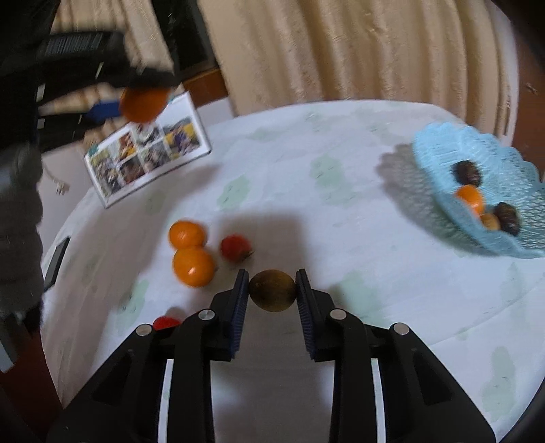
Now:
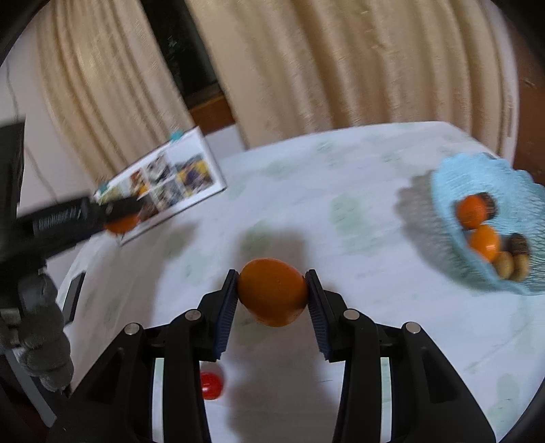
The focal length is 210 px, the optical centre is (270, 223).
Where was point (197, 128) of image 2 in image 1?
[187, 93]
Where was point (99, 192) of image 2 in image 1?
[88, 154]
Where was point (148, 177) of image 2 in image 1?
[136, 140]
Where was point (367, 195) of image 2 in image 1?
[349, 156]
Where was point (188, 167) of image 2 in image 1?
[176, 129]
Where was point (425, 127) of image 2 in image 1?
[416, 107]
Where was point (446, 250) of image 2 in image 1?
[429, 210]
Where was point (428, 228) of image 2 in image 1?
[410, 188]
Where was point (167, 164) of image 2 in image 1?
[155, 127]
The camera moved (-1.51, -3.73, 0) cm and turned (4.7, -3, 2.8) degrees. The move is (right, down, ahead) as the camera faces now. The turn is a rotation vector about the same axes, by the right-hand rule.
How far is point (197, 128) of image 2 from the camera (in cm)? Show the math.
Match in image 1: (187, 93)
Lens distortion: too large to triangulate
Depth ≈ 36.7 cm
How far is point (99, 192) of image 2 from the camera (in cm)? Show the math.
Match in image 1: (88, 154)
Lens distortion: too large to triangulate
Depth ≈ 35.6 cm
